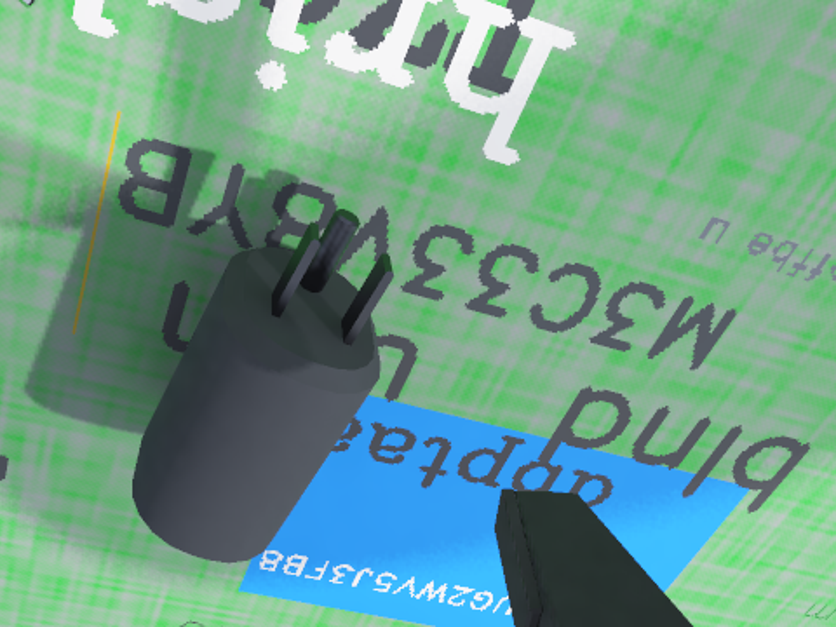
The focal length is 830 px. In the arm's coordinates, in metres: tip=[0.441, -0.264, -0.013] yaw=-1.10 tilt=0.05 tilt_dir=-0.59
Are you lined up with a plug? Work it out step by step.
Plug: at (260, 396)
Going straight down, the gripper lands at: (250, 369)
Error right in the image: about 0.001 m
Error up in the image: about -0.004 m
Image right, in the arm's axes = (cos(yaw), sin(yaw)) = (cos(-1.10), sin(-1.10)) = (0.454, -0.891)
Image up, in the arm's axes = (-sin(yaw), cos(yaw)) = (0.891, 0.454)
Move = error right * image right + error up * image up = 0.001 * (0.454, -0.891) + (-0.004) * (0.891, 0.454) = (-0.003, -0.003) m
Target = tip + move = (0.441, -0.264) + (-0.003, -0.003) = (0.438, -0.267) m
Distance to move = sqrt((-0.003)^2 + (-0.003)^2) = 0.004 m
Lined up (within 0.02 m)? 0.004 < 0.02, so yes
